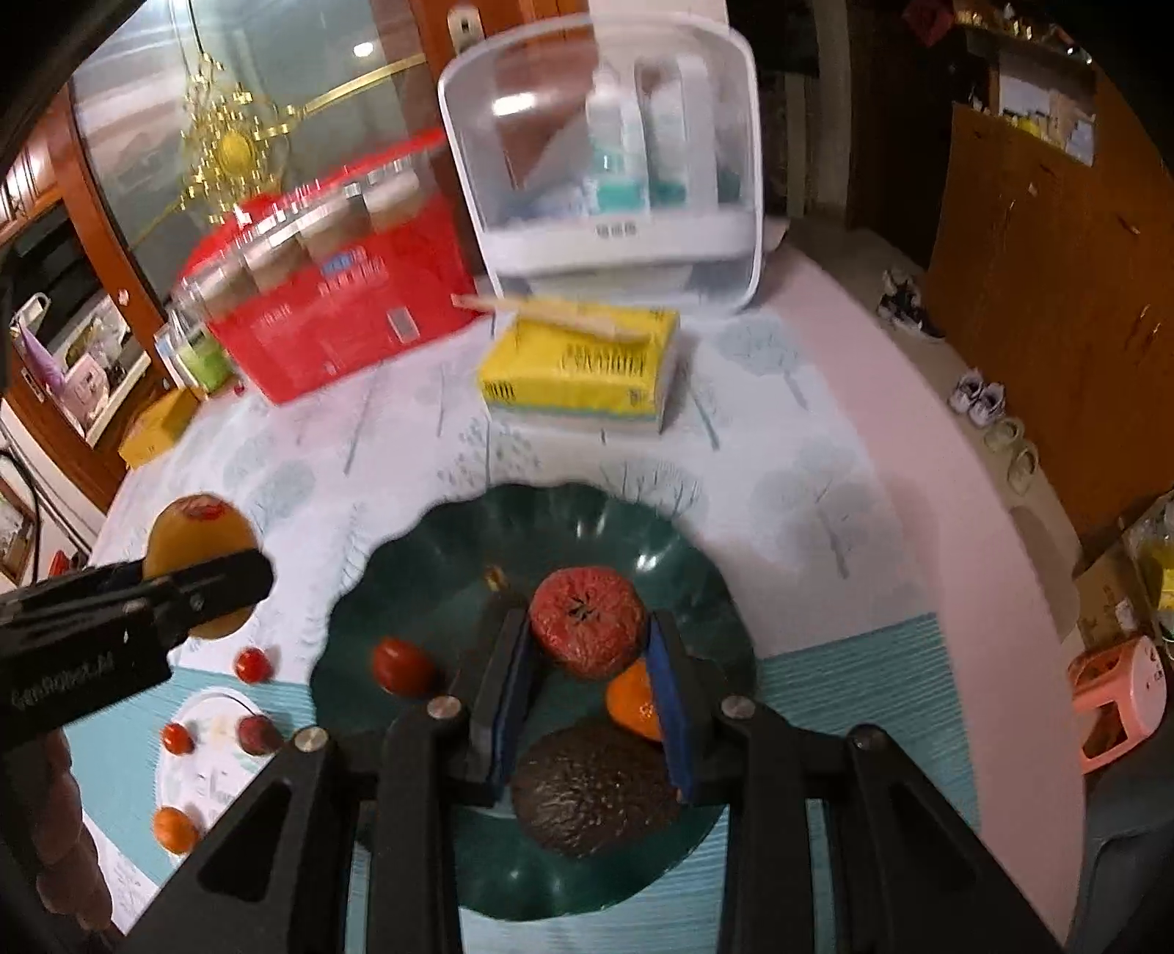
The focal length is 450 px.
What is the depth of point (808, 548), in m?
0.241
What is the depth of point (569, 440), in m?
0.318
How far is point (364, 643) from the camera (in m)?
0.232
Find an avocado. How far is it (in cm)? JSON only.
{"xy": [591, 797], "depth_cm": 13.7}
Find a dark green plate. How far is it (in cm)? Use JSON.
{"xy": [456, 558], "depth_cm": 26.1}
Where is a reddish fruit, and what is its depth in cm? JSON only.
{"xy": [588, 621], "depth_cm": 10.8}
